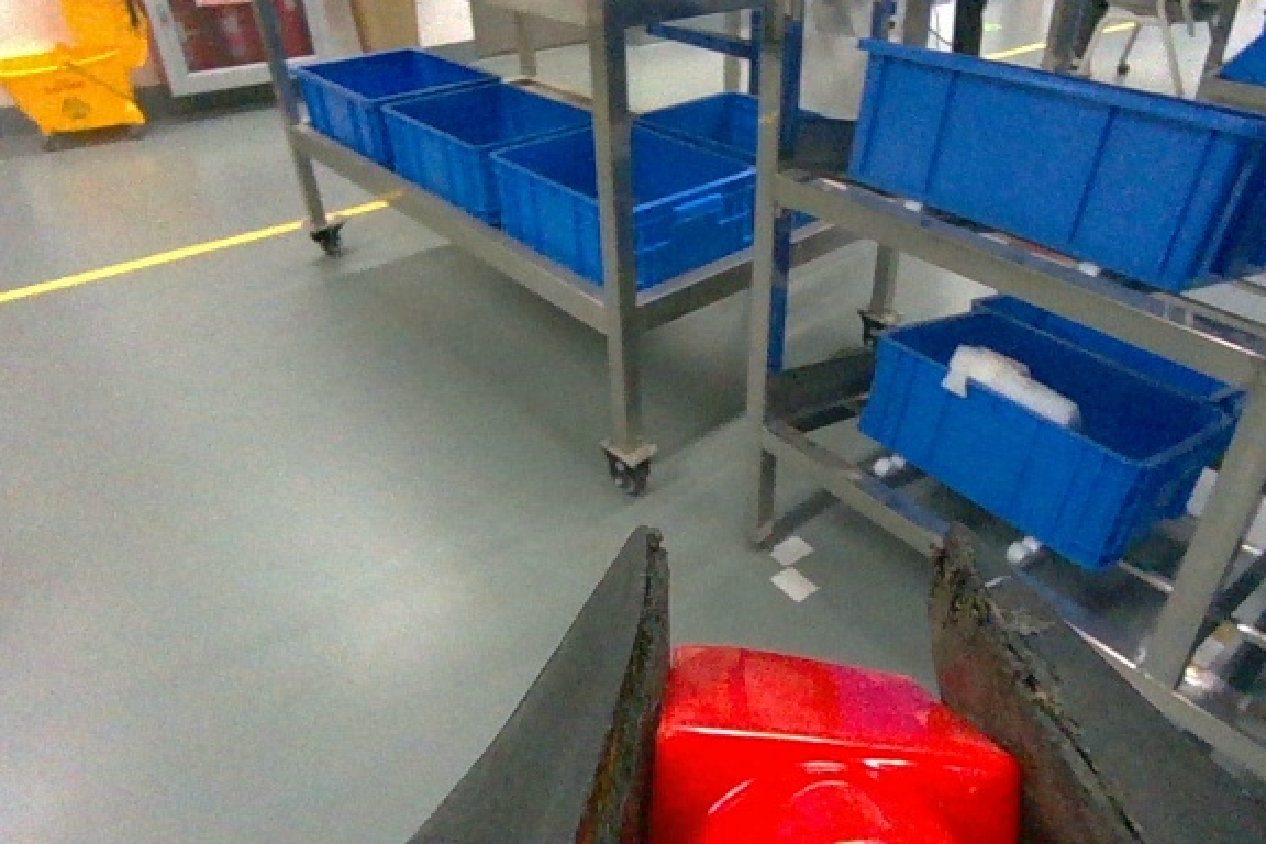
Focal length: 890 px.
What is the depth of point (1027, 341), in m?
1.46
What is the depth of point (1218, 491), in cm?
86.7
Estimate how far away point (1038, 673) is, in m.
0.08
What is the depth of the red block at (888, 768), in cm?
6.9
